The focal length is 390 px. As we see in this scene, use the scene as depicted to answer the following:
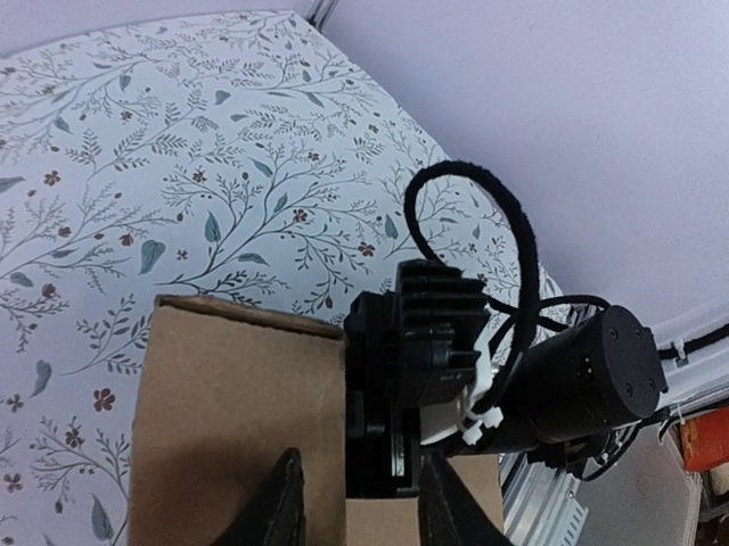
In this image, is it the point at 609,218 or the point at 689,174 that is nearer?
the point at 689,174

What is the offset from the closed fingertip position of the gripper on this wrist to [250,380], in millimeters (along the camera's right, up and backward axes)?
(-31, 21, -8)

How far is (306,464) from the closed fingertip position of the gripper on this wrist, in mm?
15

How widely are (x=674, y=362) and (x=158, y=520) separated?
0.26 m

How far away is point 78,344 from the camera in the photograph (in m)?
0.22

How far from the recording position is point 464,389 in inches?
4.49

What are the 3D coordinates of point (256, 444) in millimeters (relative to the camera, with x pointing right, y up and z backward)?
(-27, -47, -93)

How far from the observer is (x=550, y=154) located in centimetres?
53.1

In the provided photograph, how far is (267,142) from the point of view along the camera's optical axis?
40.5 cm

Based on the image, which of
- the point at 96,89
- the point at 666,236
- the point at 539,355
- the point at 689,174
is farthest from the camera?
the point at 666,236

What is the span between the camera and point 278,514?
0.212 ft

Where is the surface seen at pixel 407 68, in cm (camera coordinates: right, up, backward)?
(8.0, 34.4, -61.1)

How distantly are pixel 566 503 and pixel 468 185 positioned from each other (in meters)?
0.46

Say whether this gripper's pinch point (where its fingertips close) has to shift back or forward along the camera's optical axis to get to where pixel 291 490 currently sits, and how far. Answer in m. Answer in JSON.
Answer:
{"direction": "back", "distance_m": 0.017}

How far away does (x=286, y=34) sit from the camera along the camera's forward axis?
546mm

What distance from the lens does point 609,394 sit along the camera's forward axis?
0.13 metres

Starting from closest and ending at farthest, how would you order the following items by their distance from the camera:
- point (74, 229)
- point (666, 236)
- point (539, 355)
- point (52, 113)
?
point (539, 355)
point (74, 229)
point (52, 113)
point (666, 236)

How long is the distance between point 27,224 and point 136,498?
28.4 cm

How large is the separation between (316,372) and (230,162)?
31.6 cm

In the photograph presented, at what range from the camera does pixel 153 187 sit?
1.024 feet

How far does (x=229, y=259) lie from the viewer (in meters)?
0.32

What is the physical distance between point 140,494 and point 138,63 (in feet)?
1.55

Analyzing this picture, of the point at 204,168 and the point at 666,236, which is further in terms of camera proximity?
the point at 666,236

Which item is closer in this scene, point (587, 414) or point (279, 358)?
point (279, 358)

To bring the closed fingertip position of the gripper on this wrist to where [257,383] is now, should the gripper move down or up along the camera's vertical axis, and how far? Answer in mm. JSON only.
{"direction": "up", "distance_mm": 20}

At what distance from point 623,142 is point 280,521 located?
59.8cm

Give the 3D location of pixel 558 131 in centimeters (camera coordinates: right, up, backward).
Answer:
(29.6, 20.4, -50.6)
